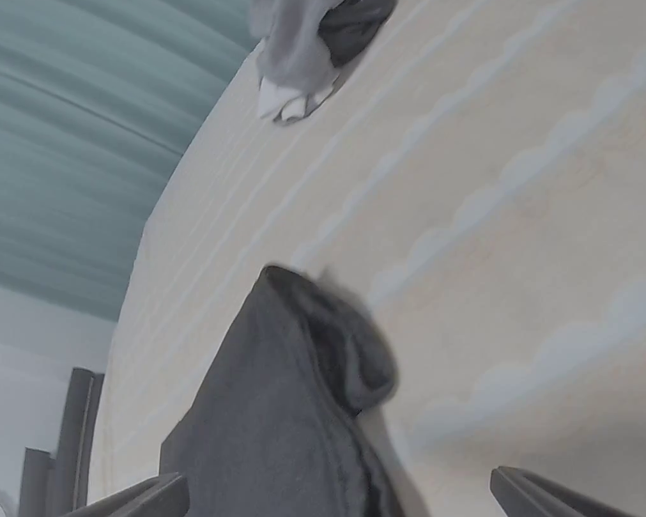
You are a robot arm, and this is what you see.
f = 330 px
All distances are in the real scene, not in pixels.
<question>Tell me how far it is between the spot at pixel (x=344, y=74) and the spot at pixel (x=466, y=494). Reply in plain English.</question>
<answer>The actual distance between the spot at pixel (x=344, y=74) and the spot at pixel (x=466, y=494) is close to 0.36 m.</answer>
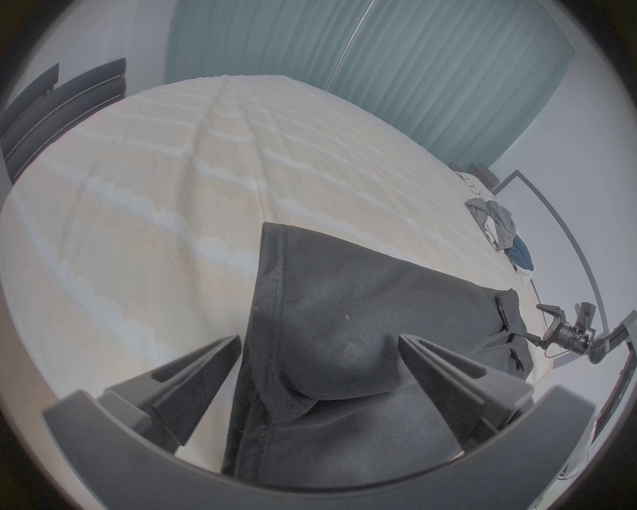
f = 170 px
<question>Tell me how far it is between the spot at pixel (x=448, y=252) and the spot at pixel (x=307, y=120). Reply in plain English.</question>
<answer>The actual distance between the spot at pixel (x=448, y=252) and the spot at pixel (x=307, y=120) is close to 0.38 m.</answer>
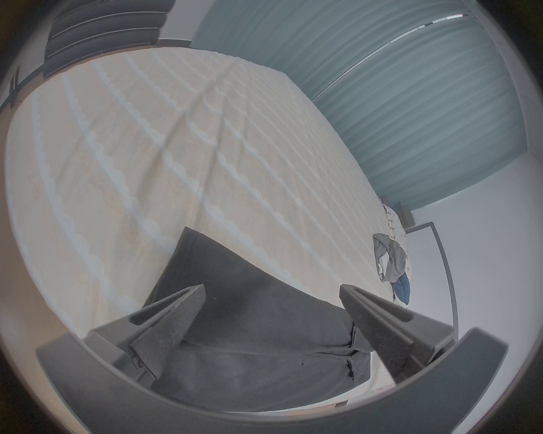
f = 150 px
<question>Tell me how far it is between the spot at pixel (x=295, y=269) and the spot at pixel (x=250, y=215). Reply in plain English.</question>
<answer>The actual distance between the spot at pixel (x=295, y=269) and the spot at pixel (x=250, y=215) is close to 0.12 m.</answer>
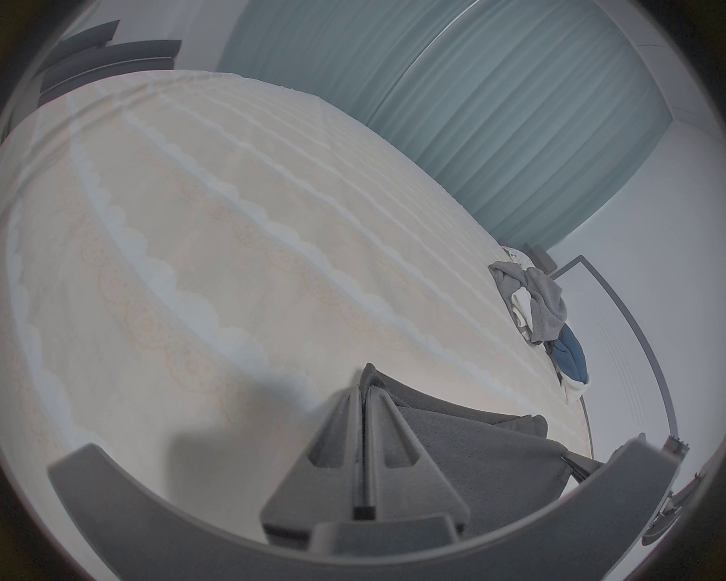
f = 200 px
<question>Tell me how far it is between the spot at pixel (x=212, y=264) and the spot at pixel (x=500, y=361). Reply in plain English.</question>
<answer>The actual distance between the spot at pixel (x=212, y=264) and the spot at pixel (x=500, y=361) is close to 0.30 m.</answer>
